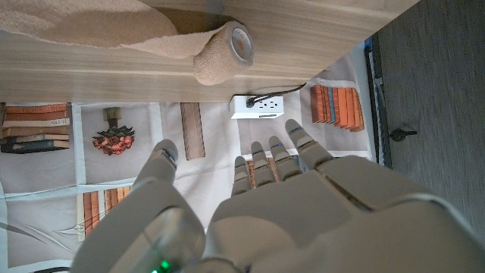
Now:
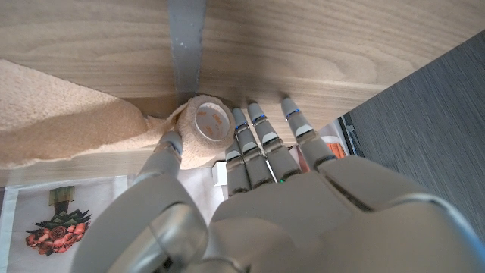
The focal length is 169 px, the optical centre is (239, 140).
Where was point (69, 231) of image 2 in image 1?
[121, 140]
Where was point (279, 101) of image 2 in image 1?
[291, 27]
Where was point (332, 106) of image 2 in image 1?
[342, 36]
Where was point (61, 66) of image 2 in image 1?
out of view
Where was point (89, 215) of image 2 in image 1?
[133, 131]
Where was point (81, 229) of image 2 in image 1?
[129, 140]
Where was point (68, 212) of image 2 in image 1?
[118, 127]
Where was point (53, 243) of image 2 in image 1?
[111, 147]
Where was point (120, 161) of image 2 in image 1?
[156, 85]
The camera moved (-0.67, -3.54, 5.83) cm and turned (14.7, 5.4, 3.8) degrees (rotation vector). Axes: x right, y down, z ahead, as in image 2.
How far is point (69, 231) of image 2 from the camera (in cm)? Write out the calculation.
Match in image 1: (121, 140)
Lens distortion: small, but non-square pixels can throw off triangulation
Depth ≈ 33.6 cm
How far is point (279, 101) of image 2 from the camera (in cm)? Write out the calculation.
Match in image 1: (291, 27)
Lens distortion: small, but non-square pixels can throw off triangulation
Depth ≈ 18.2 cm
